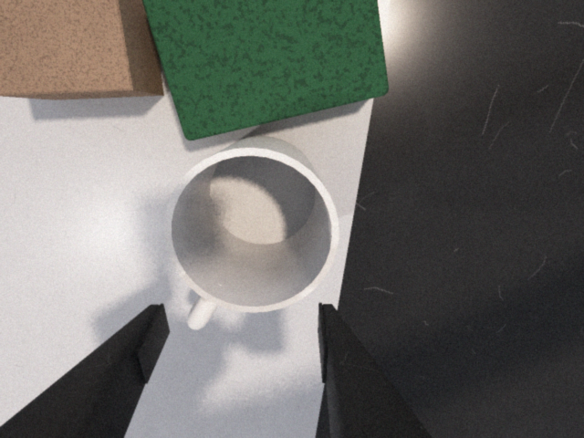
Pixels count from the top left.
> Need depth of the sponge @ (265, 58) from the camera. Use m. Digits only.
0.17
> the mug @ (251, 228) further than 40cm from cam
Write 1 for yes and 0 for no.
0
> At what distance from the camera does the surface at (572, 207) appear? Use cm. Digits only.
23
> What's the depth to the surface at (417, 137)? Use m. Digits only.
0.21
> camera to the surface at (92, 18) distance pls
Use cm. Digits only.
15
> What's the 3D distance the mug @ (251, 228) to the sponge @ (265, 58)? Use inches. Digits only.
4
